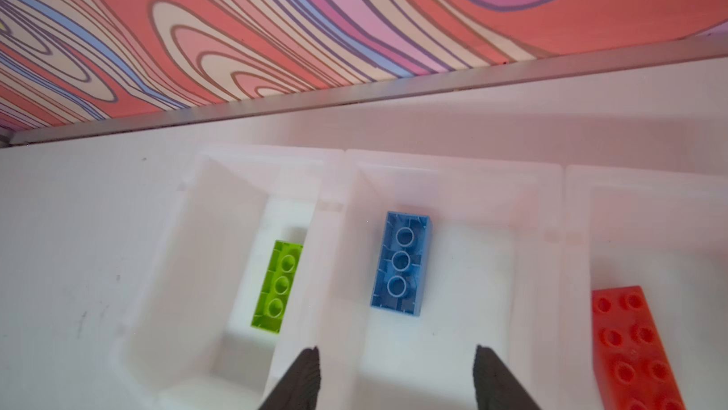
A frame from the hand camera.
Q: Wider than 5.8cm? I mean the blue brick @ column 398, row 286. Return a boolean.
A: False
Q: What's the straight distance from the green brick @ column 276, row 288 over to the red lego @ column 642, row 402 (cm)?
A: ~23.5cm
Q: Camera-to-blue brick @ column 398, row 286 range (cm)?
A: It's roughly 20.5cm from the lens.
Q: From where this photo was taken, how far away is the red lego @ column 642, row 402 (cm)?
A: Its depth is about 15.4cm.
